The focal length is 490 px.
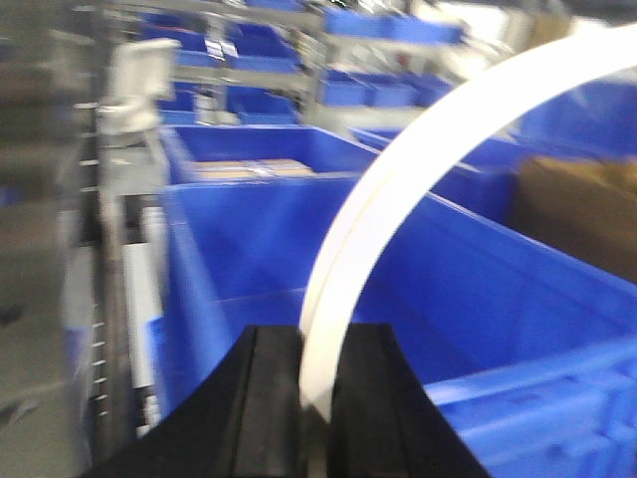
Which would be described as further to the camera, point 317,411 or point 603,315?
point 603,315

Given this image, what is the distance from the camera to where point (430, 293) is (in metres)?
0.591

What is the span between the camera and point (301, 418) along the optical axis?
3.67 inches

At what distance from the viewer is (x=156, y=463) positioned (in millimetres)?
70

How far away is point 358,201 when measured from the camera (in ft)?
0.358

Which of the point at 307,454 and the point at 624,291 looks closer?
the point at 307,454

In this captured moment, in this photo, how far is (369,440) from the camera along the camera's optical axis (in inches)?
3.03

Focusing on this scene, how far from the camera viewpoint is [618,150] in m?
1.084

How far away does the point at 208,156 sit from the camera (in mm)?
1014

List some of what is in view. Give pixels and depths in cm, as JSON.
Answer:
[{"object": "bin", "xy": [468, 269], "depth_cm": 52.7}]

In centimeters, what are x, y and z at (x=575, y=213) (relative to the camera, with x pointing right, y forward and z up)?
(35.4, 65.2, 0.7)

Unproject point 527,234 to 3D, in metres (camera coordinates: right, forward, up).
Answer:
(0.330, 0.741, -0.023)

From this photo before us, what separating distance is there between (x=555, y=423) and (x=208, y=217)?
0.427 m

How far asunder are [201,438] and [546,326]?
1.416ft

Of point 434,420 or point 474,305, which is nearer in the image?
point 434,420

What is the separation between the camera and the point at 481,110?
3.88 inches

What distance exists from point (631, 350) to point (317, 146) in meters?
0.792
